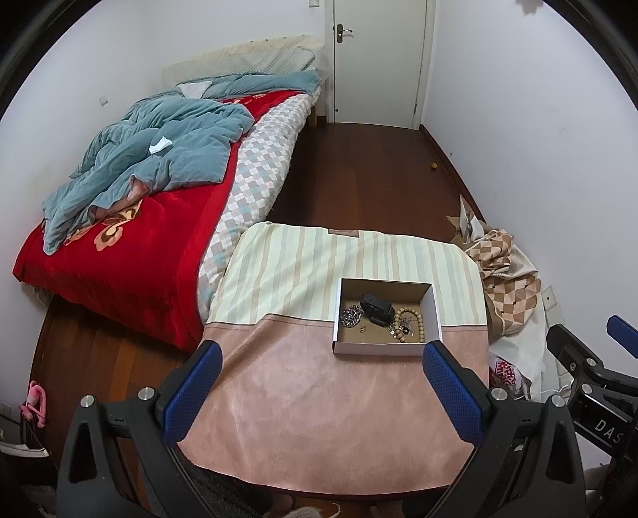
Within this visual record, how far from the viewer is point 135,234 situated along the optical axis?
20.81 inches

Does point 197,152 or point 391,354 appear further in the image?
point 197,152

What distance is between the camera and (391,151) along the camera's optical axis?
5.732ft

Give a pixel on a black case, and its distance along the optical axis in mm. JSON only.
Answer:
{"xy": [376, 307], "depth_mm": 421}

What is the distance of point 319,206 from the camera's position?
1330mm

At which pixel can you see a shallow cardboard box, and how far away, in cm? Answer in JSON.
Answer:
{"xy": [433, 315], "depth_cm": 39.9}

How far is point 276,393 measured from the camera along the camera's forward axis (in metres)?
0.379

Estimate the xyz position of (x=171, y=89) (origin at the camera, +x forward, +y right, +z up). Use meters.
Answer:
(1.282, -1.208, 1.458)

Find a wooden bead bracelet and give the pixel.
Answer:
(411, 325)

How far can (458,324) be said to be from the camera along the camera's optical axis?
1.455ft

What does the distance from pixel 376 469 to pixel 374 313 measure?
28.7 cm

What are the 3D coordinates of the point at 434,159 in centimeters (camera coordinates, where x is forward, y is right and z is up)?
(169.4, 91.7, 89.9)

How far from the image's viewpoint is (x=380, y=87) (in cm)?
173.7

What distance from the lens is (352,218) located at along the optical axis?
1.269 m

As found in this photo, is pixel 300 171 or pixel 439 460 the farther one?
pixel 300 171

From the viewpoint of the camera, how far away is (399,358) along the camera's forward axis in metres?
0.412

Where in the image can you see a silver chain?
(351, 317)

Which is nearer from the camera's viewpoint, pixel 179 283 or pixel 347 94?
pixel 179 283

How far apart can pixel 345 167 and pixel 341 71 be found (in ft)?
3.474

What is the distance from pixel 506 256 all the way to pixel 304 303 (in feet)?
2.620

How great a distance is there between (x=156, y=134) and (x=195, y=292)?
78.8 centimetres

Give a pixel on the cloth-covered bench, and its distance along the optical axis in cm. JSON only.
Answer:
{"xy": [303, 391], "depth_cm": 38.2}
